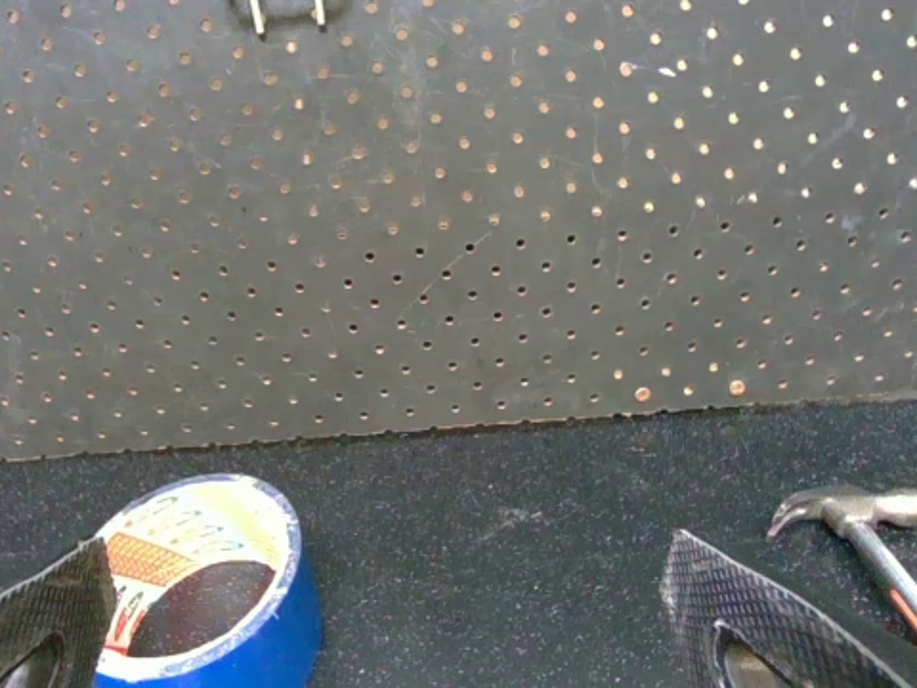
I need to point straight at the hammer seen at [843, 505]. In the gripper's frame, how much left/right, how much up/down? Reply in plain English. In the gripper's frame, pointing the fingers straight at the hammer seen at [843, 505] calls for a shift of 19.1 cm to the right and 10.9 cm down.
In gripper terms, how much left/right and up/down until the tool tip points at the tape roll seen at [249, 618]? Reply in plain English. To face the tape roll seen at [249, 618] head-on, the hand should translate 4.7 cm to the left and 10.1 cm down.
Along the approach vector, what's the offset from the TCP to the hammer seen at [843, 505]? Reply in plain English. The remaining forward travel before the fingers are even with the hammer seen at [843, 505] is 13.1 cm.
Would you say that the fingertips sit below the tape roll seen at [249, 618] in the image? No.
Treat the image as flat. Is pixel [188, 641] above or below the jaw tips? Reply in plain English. In the image, pixel [188, 641] is below the jaw tips.
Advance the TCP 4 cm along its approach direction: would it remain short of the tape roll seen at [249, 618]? Yes.
